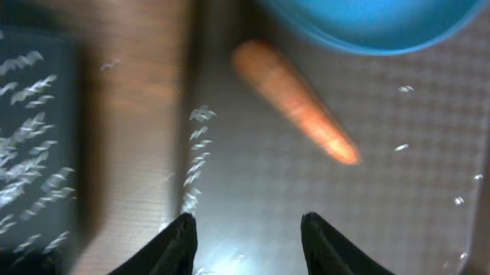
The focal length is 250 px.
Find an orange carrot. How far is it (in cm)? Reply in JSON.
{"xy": [262, 67], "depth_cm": 18.7}
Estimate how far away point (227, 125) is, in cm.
19.5
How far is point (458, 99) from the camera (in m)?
0.227
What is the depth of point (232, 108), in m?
0.195
